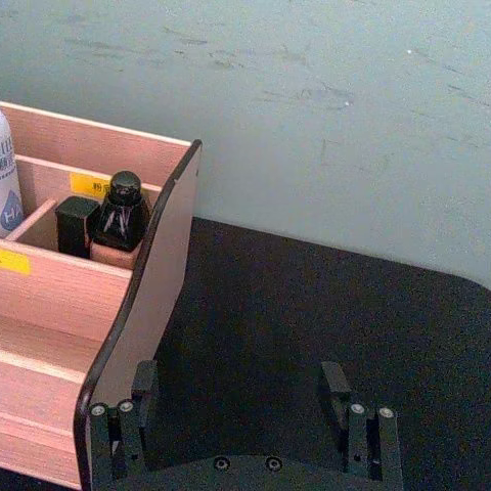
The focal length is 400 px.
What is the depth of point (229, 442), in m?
0.258
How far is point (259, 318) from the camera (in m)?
0.349
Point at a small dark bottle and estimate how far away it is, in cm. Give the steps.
Position in the image: (124, 219)
Endpoints: (115, 247), (135, 175)
Size in the image = sqrt((135 - 115)^2 + (247 - 175)^2) = 75 px
True size: about 4.2 cm
Depth = focal length * true size / size in the image = 400 * 4.2 / 75 = 22.4 cm
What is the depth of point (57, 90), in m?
0.413
